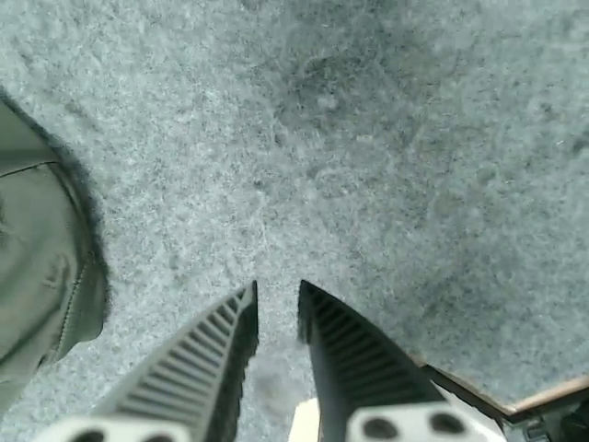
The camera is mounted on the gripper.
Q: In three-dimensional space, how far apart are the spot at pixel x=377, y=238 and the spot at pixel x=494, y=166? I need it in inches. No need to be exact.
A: 3 inches.
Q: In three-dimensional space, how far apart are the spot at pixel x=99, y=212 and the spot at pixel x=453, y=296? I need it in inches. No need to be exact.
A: 8 inches.
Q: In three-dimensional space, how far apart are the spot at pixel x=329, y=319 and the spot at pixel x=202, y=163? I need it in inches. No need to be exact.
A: 5 inches.
